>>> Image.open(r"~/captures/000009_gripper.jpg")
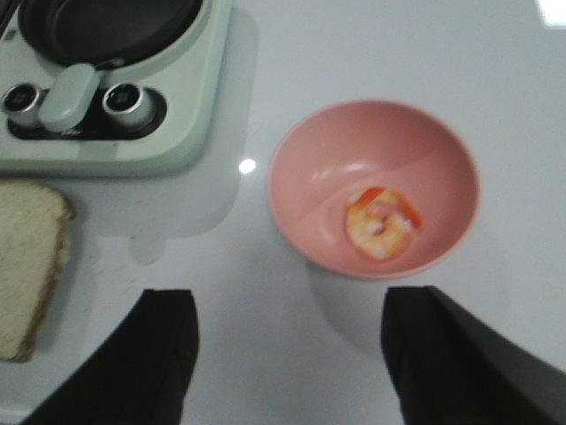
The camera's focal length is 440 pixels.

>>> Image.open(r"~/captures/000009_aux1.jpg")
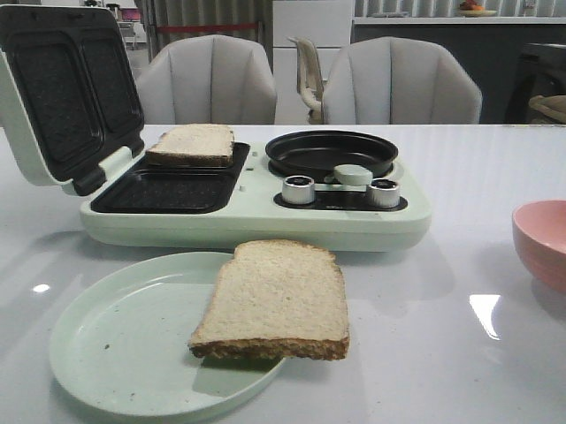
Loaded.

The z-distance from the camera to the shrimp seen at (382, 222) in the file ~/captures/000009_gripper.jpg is 313 millimeters.
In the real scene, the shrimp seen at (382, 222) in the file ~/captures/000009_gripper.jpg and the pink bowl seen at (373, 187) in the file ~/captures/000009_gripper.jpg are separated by 27 millimeters, point to point.
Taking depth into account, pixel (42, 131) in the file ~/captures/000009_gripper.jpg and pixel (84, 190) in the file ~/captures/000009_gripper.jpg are 64 millimeters apart.
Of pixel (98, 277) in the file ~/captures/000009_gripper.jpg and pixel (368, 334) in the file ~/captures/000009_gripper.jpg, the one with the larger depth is pixel (98, 277) in the file ~/captures/000009_gripper.jpg.
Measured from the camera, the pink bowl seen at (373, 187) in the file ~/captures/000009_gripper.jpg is 321 millimeters away.
